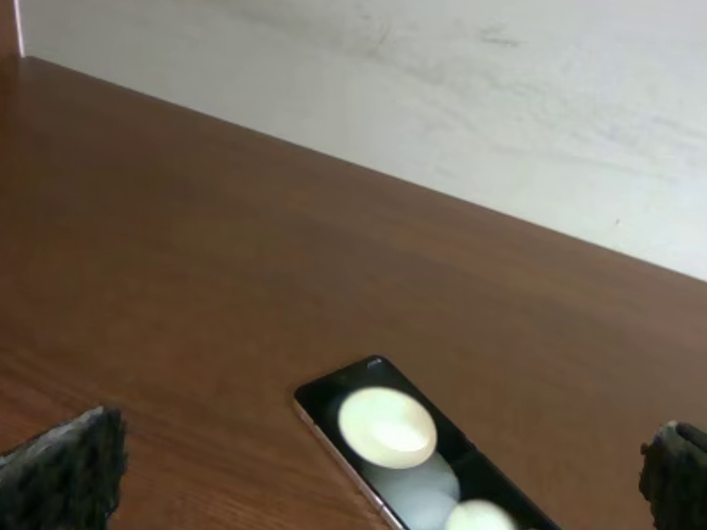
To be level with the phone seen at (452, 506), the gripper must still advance 127 mm.
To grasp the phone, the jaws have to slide right.
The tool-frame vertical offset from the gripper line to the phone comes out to 168 mm down.
